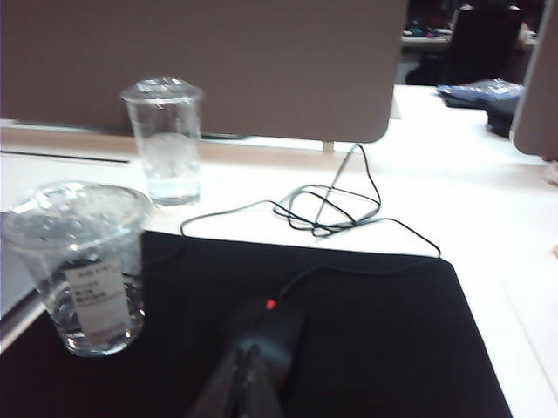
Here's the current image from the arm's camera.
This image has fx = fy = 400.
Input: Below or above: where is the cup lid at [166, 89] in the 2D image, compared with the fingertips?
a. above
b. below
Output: a.
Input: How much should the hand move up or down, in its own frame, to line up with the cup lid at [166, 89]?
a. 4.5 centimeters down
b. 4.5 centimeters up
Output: a.
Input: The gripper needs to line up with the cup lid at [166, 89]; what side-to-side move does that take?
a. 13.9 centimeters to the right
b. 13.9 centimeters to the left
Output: b.
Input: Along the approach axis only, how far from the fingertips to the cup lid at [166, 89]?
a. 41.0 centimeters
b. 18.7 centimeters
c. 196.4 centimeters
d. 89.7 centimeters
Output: a.
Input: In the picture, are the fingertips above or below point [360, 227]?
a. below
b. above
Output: a.
